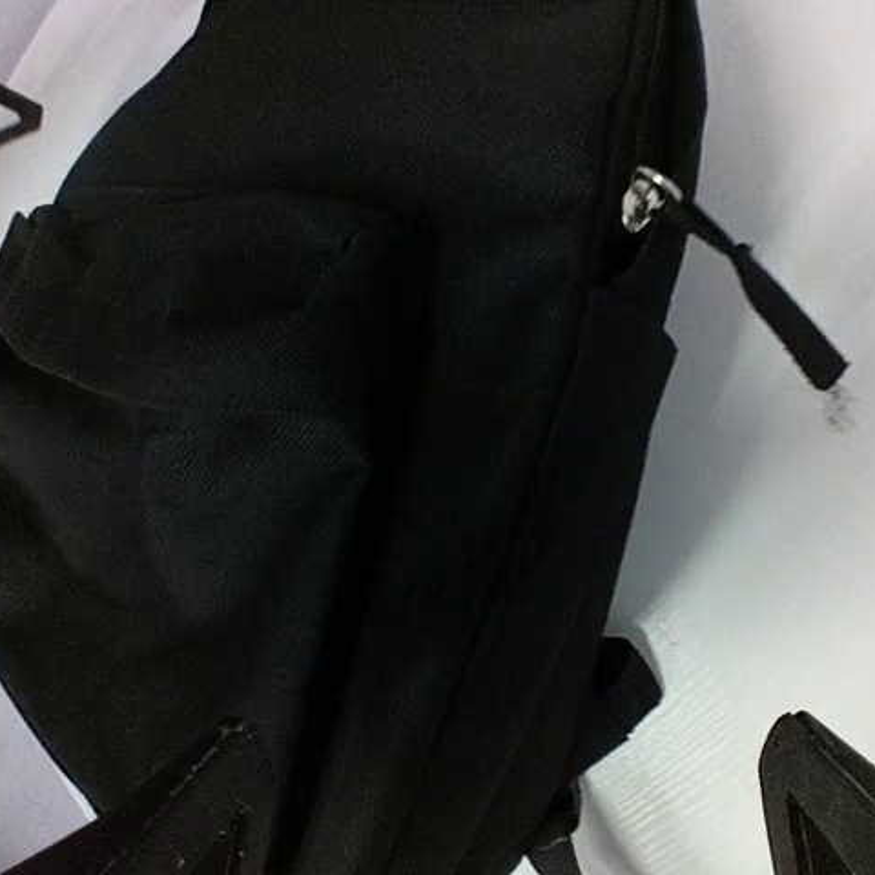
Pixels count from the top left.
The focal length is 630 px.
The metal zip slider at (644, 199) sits 4.0 inches from the gripper's fingertips.
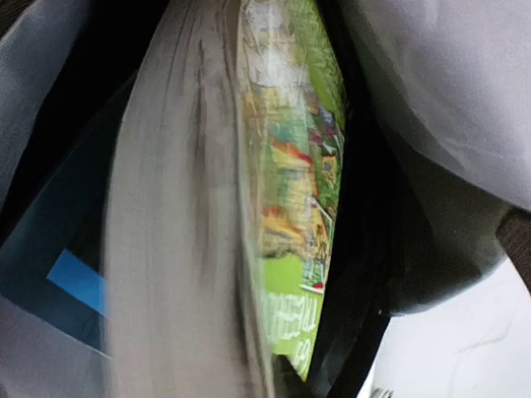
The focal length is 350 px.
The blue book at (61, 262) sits 2.4 inches from the gripper's fingertips.
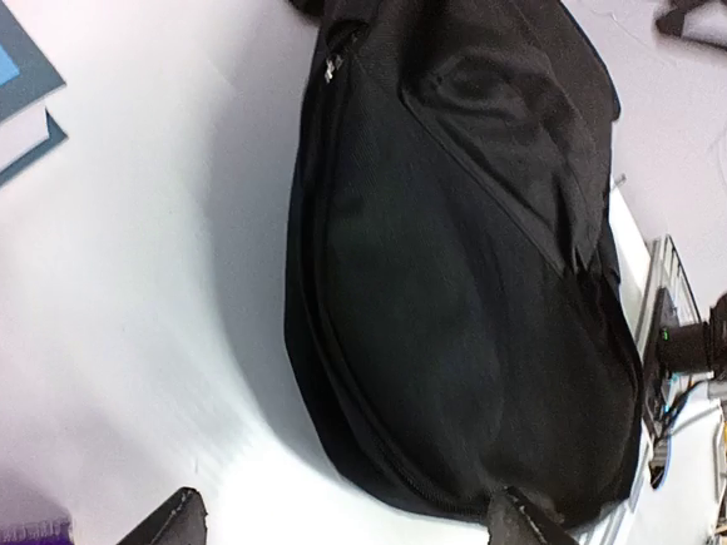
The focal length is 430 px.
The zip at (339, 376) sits 2.3 inches from the gripper's fingertips.
